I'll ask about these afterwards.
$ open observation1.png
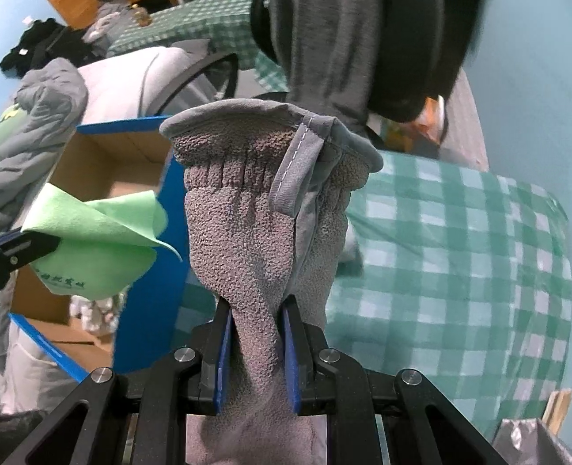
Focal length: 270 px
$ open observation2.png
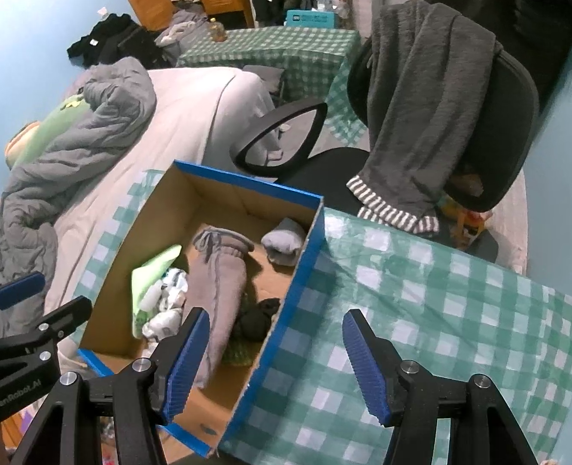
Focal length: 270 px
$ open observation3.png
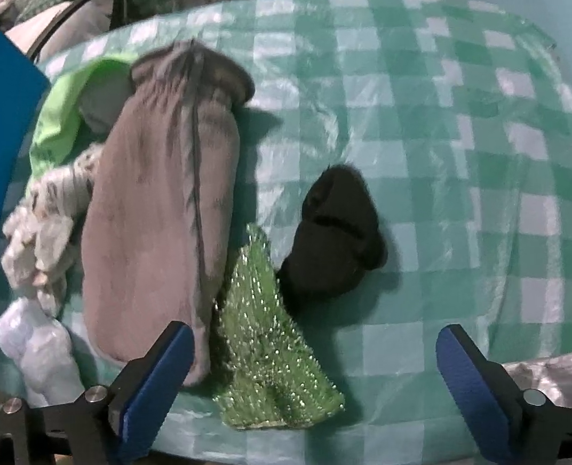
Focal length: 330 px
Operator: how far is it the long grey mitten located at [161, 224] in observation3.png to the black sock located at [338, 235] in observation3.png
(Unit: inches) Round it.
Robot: 4
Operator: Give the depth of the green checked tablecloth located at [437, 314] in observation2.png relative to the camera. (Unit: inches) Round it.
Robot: 12
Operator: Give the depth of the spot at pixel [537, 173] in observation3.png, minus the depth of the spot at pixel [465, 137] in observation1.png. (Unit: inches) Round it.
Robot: -23
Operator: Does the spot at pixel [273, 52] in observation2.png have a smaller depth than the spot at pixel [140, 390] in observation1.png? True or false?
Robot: false
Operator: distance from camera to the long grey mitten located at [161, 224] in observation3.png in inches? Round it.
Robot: 7
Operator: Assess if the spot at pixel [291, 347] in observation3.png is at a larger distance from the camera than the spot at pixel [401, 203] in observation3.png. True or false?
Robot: false
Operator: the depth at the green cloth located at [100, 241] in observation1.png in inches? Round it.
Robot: 5
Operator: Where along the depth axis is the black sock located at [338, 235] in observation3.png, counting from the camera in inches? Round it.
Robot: 6
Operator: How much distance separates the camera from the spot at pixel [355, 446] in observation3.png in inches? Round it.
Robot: 6
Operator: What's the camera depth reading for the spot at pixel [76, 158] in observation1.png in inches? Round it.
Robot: 12
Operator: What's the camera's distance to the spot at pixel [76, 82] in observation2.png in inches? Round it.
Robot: 50
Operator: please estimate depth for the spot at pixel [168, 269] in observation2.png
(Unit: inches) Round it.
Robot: 14
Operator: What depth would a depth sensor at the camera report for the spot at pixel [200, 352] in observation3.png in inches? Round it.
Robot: 6
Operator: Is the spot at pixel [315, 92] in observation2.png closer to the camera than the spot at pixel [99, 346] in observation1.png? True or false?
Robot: false
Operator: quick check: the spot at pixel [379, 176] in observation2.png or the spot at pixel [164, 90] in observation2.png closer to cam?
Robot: spot at pixel [379, 176] in observation2.png
